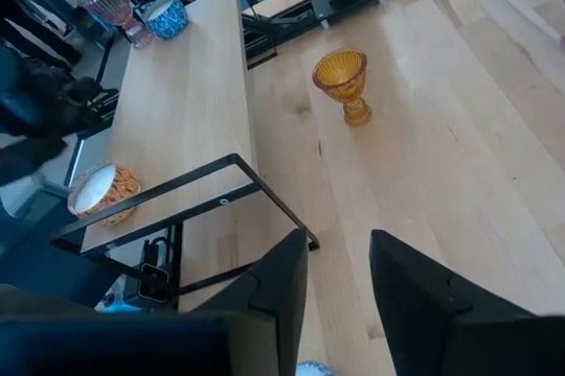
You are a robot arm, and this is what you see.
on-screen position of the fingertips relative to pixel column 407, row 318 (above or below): Above.
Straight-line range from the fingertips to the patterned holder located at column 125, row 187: 28.0 cm.
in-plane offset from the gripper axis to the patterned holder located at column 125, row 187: Left: 18.6 cm / down: 5.7 cm.
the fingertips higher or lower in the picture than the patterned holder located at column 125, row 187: Lower.
